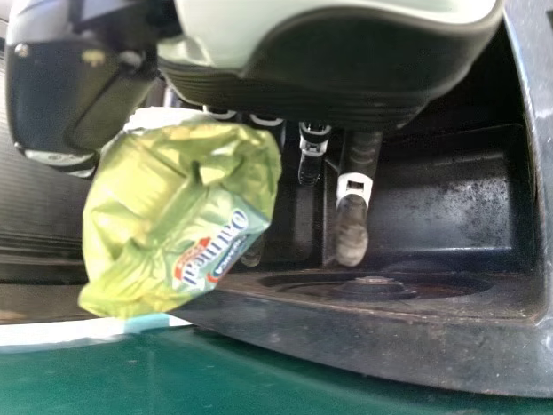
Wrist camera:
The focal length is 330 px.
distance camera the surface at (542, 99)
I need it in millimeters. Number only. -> 109
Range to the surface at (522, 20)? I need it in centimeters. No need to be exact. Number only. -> 11
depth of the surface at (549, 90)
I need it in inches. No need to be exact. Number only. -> 4
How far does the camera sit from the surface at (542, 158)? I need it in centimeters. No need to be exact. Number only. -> 11
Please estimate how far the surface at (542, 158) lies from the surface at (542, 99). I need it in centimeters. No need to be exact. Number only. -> 3
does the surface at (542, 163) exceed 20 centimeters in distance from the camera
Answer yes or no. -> No
